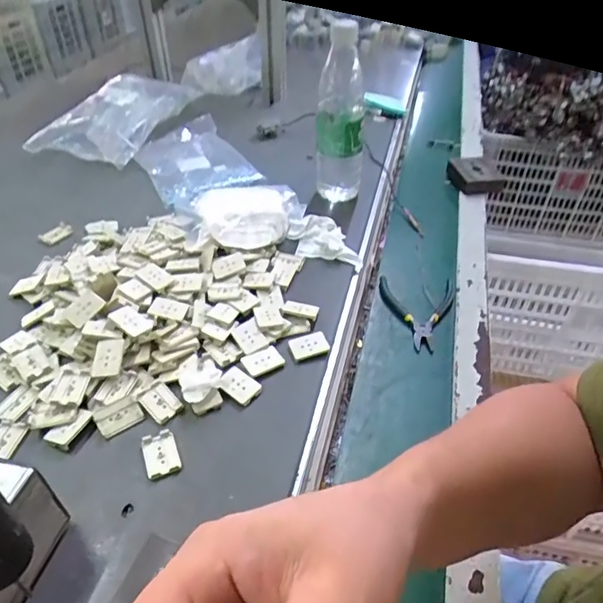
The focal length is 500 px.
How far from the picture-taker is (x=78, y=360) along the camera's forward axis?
49.1 cm

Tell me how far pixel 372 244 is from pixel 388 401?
0.823 feet

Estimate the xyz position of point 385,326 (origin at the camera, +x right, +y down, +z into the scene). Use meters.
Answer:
(0.098, 0.029, 0.587)

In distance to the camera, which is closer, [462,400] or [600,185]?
[462,400]

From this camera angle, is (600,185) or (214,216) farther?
(600,185)

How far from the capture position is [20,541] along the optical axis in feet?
0.813

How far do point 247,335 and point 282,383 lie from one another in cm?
6.4

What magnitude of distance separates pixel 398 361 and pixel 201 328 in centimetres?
21.5

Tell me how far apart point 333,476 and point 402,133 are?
0.626 metres

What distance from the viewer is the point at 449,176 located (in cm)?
81.7

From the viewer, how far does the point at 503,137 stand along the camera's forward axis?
1503mm

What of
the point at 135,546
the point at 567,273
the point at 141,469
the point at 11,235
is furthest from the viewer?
the point at 567,273

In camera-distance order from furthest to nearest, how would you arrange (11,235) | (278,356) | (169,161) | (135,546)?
1. (169,161)
2. (11,235)
3. (278,356)
4. (135,546)

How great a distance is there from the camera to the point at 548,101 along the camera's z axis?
1.686 metres

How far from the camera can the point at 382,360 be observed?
55.1 cm

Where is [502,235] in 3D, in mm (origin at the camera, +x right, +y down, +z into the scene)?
(627, -206, 1570)

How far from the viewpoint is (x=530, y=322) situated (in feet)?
3.299

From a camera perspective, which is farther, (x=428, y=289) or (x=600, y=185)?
(x=600, y=185)

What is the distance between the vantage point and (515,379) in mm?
1084

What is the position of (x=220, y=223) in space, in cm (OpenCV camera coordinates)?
(-9.4, -9.1, 58.3)

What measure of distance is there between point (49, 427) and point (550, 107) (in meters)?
1.786

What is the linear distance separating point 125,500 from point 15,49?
87.79 inches

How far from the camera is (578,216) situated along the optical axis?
1572 mm
